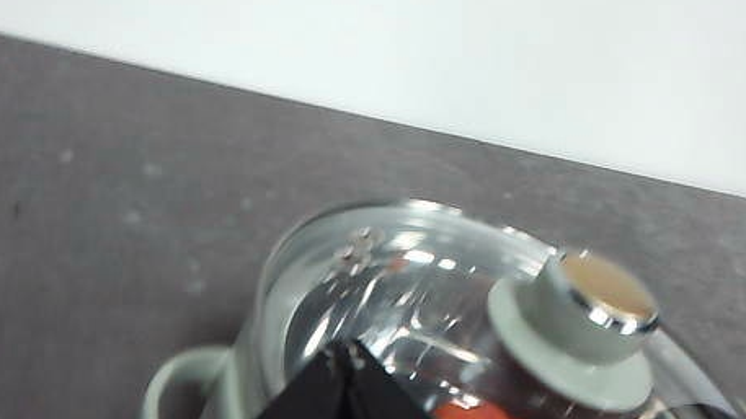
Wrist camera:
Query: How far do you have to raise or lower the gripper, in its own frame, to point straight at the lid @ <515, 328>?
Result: It's 68 mm down in the gripper's frame.
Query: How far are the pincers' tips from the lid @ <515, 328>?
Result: That's about 164 mm.
